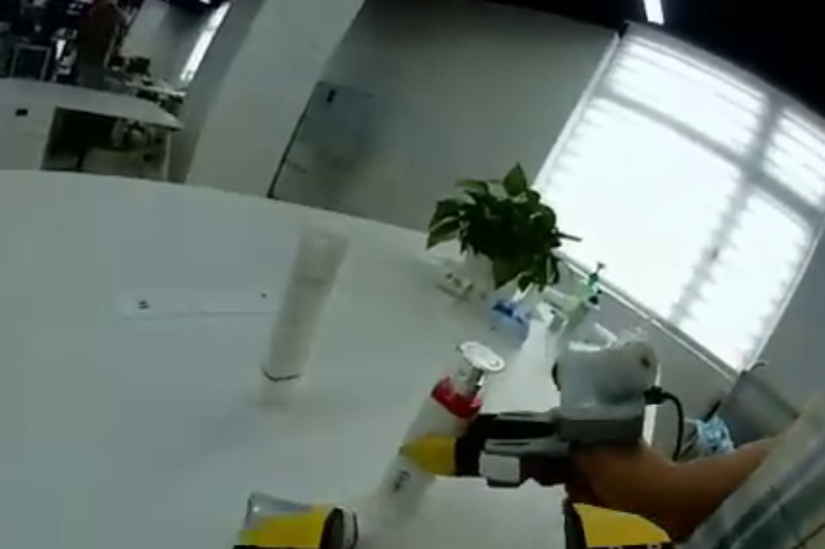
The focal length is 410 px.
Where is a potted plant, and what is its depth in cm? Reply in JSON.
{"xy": [500, 220], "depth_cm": 97.7}
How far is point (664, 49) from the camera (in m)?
1.96
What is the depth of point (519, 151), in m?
2.48
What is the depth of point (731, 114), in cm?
182.2
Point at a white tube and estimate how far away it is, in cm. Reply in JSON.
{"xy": [320, 249], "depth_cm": 33.3}
